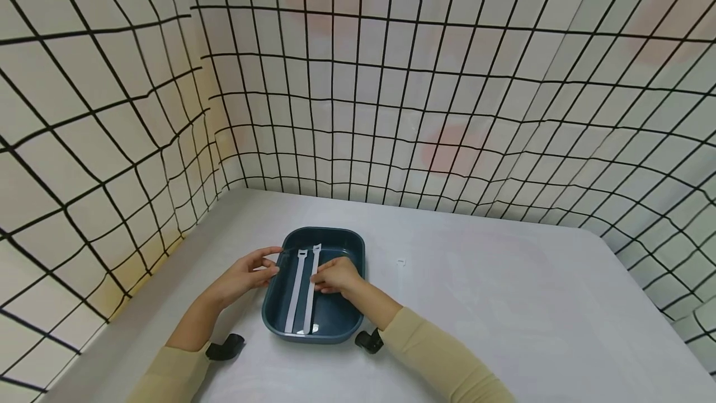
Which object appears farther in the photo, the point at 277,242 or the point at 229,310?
the point at 277,242

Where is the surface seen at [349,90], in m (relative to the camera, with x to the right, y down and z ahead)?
(-0.006, -0.271, 0.590)

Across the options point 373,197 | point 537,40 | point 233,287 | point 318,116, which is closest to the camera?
point 233,287

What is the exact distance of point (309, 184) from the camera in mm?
795

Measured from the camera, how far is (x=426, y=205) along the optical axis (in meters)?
0.78

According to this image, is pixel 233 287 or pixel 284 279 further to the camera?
pixel 284 279

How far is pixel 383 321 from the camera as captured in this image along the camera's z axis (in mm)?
394

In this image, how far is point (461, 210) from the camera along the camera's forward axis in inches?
30.15

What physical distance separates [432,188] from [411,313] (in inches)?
17.56

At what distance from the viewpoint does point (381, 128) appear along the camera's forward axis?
2.111 feet

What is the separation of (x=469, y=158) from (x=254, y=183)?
0.59 meters

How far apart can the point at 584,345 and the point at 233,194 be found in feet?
2.76

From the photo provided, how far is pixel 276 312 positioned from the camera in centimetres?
47.4

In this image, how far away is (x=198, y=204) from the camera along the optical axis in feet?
2.02

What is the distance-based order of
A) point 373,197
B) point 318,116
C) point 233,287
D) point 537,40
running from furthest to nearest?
point 373,197, point 318,116, point 537,40, point 233,287

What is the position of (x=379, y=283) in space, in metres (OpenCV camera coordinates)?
(0.056, 0.183, 0.549)

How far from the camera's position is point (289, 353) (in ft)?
1.42

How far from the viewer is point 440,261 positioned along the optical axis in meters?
0.58

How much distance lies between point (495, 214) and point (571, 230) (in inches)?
6.98

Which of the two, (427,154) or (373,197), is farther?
(373,197)

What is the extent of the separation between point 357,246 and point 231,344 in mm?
277

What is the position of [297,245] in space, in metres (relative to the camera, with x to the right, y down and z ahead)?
(-0.118, 0.101, 0.579)

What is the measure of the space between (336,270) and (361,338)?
122 mm
